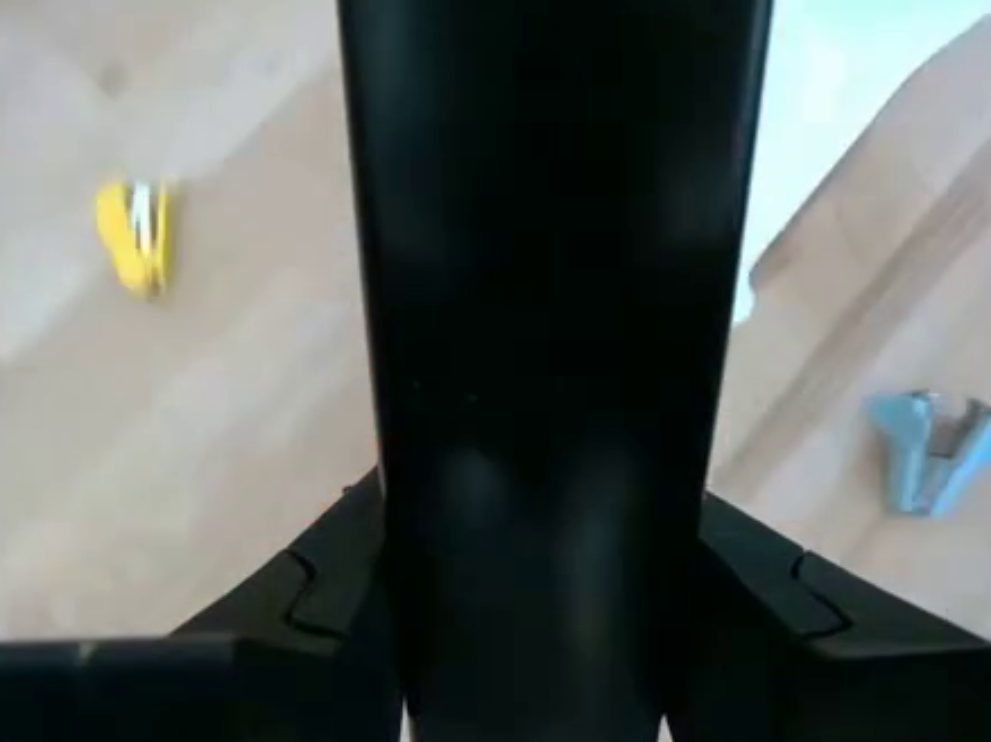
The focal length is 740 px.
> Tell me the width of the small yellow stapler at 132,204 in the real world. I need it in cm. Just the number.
2.3
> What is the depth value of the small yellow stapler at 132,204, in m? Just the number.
0.267
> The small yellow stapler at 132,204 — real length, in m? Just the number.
0.041
